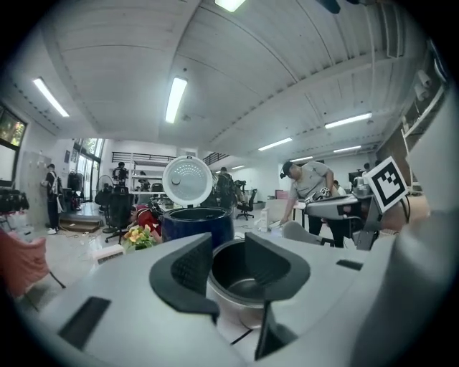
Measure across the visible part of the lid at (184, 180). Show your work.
Real span: about 26.8 cm
Edge pixels: (162, 180), (212, 180)
Apparent span = 212 - 162 = 50 px
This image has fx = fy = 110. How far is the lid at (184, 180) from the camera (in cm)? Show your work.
Depth = focal length * real span / apparent span = 110 * 26.8 / 50 = 59.0 cm
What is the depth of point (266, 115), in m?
2.42
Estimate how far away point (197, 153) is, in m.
3.79
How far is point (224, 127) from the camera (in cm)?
307.5
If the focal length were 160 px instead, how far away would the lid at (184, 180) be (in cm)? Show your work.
Depth = focal length * real span / apparent span = 160 * 26.8 / 50 = 85.8 cm
